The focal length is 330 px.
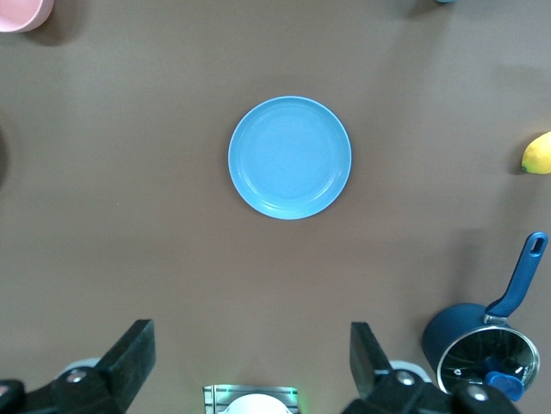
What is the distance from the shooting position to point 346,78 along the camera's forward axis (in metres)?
0.525

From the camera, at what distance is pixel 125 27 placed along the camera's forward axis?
1.670 ft

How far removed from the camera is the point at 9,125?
551mm

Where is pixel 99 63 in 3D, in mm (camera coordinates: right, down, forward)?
(-283, -230, 523)

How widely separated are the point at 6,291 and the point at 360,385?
0.757 meters

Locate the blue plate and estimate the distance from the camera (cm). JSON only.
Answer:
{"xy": [289, 157], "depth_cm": 55.4}

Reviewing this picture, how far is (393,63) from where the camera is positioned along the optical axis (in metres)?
0.517

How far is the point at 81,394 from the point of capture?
98 millimetres

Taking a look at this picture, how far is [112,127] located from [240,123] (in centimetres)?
21.7

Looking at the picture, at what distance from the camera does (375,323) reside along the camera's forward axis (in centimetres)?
64.3

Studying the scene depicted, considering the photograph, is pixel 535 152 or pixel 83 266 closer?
pixel 535 152

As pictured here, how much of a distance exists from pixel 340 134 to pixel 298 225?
17.2cm

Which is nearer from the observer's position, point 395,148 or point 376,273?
point 395,148

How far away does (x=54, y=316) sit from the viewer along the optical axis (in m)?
0.649

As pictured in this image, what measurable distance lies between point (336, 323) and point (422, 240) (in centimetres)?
22.7

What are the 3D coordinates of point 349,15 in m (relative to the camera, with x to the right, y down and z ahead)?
(0.109, -0.291, 0.500)

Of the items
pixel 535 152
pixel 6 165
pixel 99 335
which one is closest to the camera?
pixel 535 152

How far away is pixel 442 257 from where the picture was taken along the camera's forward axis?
1.979ft
